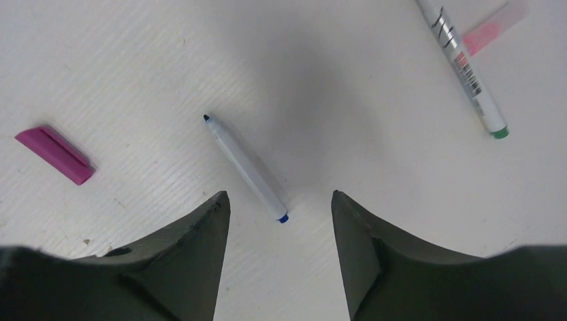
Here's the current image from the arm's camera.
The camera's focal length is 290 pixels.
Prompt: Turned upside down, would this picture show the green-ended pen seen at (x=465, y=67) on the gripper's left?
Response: yes

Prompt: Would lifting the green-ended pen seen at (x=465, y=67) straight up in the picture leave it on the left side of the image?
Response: no

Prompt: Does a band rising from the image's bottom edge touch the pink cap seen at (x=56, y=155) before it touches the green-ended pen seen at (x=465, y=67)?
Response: yes

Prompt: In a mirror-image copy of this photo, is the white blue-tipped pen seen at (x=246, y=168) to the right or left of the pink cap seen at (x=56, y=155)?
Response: left

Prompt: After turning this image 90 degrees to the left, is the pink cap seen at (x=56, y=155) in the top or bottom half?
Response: bottom

